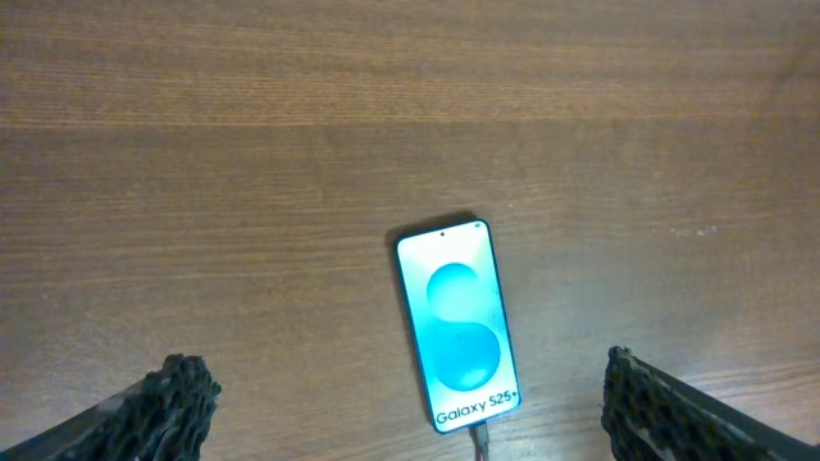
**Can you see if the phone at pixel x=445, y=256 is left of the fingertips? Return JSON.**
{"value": false}

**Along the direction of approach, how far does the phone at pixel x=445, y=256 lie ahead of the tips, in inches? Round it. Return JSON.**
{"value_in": 8}

